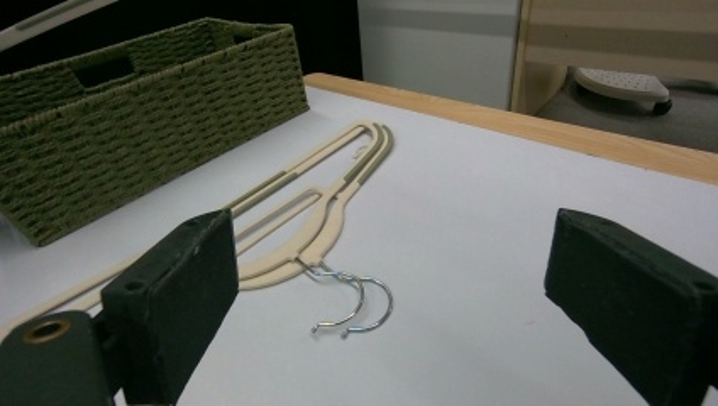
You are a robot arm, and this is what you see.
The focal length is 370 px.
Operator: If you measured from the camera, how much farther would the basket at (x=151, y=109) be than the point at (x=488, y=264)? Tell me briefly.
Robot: The basket at (x=151, y=109) is farther by 123 millimeters.
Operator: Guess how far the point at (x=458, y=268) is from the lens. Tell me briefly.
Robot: Its depth is about 284 millimeters.
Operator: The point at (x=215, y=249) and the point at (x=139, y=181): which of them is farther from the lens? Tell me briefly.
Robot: The point at (x=139, y=181) is further.
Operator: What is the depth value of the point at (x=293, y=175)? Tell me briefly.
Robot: Around 416 millimeters.
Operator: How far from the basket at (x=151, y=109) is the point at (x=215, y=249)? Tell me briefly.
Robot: 392 millimeters
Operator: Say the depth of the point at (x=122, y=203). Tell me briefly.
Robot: Estimated at 416 millimeters.
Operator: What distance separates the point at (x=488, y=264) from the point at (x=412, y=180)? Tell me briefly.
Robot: I get 130 millimeters.
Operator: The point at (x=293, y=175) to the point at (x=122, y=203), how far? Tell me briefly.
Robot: approx 197 millimeters
